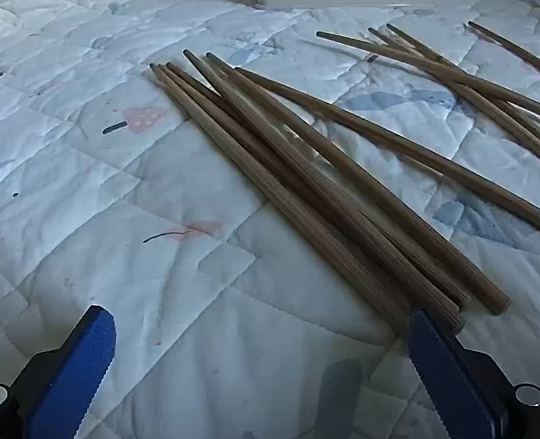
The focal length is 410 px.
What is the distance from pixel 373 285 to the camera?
0.455 feet

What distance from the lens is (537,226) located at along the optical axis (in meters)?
0.152

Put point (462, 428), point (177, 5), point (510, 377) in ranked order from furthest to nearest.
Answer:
point (177, 5) > point (510, 377) > point (462, 428)

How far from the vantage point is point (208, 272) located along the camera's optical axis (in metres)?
0.147

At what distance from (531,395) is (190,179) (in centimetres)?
15.8

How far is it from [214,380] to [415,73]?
22.6 centimetres

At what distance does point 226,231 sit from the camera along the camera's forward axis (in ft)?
0.527

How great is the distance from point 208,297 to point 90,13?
406mm

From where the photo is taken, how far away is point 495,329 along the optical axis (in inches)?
4.85

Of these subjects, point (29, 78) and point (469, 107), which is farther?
point (29, 78)

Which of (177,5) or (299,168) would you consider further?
(177,5)

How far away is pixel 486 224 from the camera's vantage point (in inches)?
6.17

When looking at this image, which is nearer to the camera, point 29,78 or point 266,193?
point 266,193

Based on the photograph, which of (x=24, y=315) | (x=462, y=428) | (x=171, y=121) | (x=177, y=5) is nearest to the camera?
(x=462, y=428)

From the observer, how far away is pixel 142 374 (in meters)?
0.119

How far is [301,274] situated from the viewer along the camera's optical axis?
0.477ft

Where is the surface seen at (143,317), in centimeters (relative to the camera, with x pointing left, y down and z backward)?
(4.4, 3.4, -13.4)

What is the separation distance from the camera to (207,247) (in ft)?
0.511

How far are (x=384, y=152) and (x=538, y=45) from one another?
0.844 feet

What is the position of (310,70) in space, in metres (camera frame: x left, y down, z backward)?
(-0.026, -0.097, -0.252)

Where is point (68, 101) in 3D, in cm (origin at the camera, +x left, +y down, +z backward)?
(13.7, -7.9, -24.4)

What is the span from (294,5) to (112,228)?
0.292 metres

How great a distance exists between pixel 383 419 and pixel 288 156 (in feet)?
0.390
